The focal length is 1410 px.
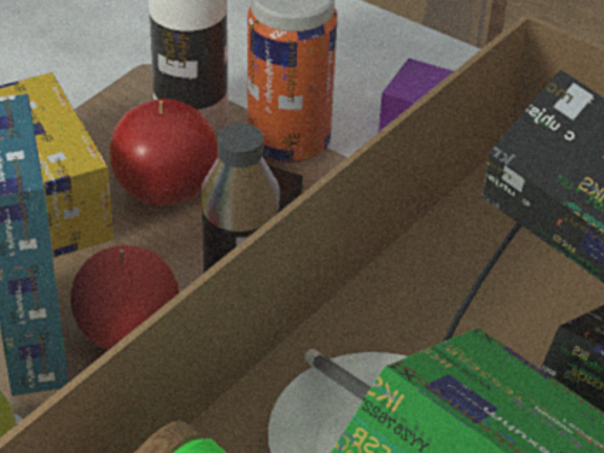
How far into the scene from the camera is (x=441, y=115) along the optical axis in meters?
1.016

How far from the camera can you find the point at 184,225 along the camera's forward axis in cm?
106.0

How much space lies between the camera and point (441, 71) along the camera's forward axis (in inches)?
44.27

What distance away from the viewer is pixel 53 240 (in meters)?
1.017

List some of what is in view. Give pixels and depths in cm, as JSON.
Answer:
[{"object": "jar", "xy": [292, 64], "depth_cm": 104.7}]

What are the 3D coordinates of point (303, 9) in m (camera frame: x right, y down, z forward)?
(0.001, -0.158, 1.028)

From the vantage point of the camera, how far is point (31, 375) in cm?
91.9

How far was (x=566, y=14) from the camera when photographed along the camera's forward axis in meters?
2.824

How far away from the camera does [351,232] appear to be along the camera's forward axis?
0.983 metres

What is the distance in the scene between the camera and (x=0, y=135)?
0.851 metres

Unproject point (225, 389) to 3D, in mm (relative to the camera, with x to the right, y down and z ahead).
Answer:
(-51, 109, 934)
